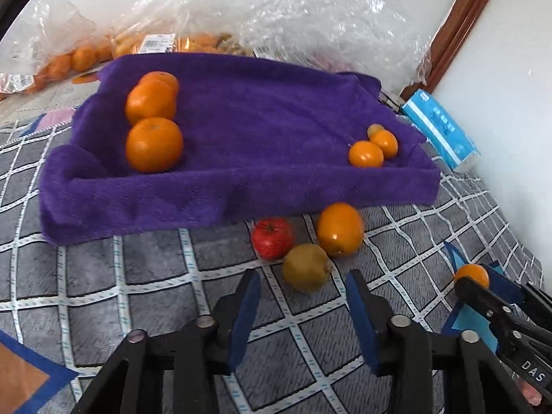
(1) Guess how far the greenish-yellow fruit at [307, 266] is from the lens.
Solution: Its depth is about 12.3 centimetres.
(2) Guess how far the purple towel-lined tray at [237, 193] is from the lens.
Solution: Its depth is about 12.8 centimetres.
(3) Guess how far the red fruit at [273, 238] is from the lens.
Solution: Its depth is about 13.1 centimetres.
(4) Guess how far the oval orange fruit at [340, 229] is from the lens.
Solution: Its depth is about 14.7 centimetres.
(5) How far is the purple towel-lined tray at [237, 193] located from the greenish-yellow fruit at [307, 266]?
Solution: 5.4 centimetres or so.
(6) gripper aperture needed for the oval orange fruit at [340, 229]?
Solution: Probably around 3.1 centimetres.
